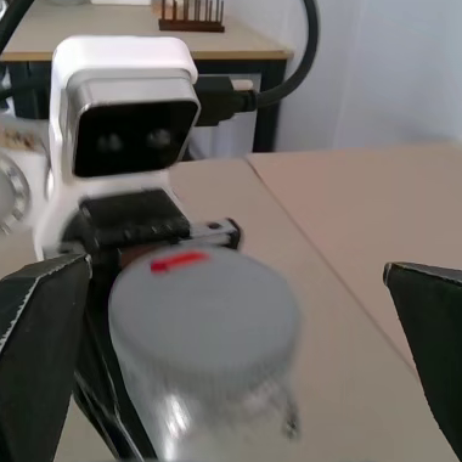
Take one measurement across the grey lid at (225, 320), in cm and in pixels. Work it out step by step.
Actual size ≈ 4.3 cm
Edges: (110, 309), (298, 327)
Size in the image = √((298 - 110)² + (327 - 309)²) = 189 px
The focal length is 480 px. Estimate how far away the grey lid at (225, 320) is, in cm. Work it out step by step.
Distance from the camera = focal length · actual size / size in the image = 480 · 4.3 / 189 = 10.9 cm
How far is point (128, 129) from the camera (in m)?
0.153
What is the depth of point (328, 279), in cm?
47.7
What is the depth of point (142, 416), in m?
0.113
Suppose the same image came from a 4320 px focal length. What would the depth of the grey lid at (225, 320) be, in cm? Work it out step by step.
Distance from the camera = focal length · actual size / size in the image = 4320 · 4.3 / 189 = 98.3 cm
